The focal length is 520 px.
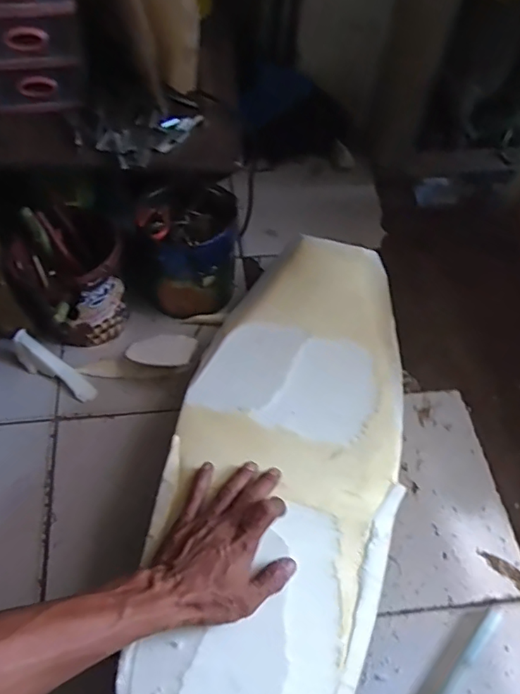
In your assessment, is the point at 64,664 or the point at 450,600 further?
the point at 450,600

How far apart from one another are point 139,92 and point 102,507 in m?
0.538

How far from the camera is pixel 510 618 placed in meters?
0.599

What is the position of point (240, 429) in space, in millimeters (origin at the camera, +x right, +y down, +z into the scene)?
(-23, 98, 594)

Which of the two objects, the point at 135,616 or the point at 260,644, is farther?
the point at 260,644

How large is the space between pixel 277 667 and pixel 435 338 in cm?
56.8

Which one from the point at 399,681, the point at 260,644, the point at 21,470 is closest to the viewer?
the point at 260,644

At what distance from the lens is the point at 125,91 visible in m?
0.694

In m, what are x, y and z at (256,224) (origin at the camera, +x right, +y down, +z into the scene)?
(-0.010, -0.229, 1.012)

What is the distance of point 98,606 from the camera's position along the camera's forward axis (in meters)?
0.389

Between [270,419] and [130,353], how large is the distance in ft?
0.862

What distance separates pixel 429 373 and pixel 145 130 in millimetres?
530

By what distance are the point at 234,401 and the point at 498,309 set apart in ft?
1.744

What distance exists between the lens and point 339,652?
454 millimetres

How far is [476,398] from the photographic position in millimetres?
787

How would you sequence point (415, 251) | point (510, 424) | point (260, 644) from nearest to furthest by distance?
1. point (260, 644)
2. point (510, 424)
3. point (415, 251)

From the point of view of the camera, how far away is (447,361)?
819 millimetres

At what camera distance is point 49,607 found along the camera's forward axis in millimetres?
371

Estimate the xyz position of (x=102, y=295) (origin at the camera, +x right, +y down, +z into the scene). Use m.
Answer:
(-0.221, -0.070, 0.724)

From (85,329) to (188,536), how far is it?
393 millimetres

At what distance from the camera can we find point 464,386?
796mm

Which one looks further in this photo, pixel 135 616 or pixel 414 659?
pixel 414 659

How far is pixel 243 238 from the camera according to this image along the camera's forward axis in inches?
37.62
